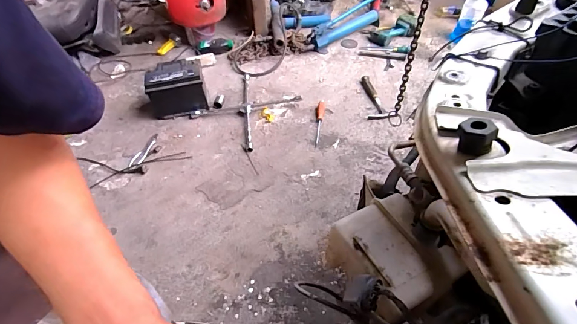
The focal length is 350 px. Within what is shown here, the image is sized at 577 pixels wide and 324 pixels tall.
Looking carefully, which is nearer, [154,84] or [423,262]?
[423,262]

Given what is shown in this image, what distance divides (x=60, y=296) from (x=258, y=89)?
1.66 m

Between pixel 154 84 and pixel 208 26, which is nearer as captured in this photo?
pixel 154 84

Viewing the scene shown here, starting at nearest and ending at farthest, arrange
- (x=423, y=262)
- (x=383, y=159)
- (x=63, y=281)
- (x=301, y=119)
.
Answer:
1. (x=63, y=281)
2. (x=423, y=262)
3. (x=383, y=159)
4. (x=301, y=119)

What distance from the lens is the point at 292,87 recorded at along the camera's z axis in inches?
71.62

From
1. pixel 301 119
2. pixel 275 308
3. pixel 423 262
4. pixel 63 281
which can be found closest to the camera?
pixel 63 281

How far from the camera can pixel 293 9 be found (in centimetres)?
229.8

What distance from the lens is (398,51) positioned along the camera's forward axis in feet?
6.58

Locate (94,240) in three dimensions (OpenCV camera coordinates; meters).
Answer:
(-0.148, 0.060, 0.267)

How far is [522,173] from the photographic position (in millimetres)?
208

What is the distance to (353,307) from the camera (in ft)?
1.34

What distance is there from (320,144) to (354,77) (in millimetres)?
552

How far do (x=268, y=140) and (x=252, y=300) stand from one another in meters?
0.71

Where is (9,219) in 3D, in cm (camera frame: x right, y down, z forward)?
(-20.5, 4.2, 25.8)

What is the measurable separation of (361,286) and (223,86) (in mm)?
1626

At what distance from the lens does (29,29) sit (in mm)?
208

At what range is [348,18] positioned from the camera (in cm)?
220.5

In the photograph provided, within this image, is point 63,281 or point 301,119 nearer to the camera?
point 63,281

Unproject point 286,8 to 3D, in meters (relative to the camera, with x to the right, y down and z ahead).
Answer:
(-0.014, -1.022, 2.311)

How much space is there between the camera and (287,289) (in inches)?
42.83

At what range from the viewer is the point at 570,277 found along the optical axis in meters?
0.15

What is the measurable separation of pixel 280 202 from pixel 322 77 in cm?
86.6

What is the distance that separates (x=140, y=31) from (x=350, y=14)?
135.0cm
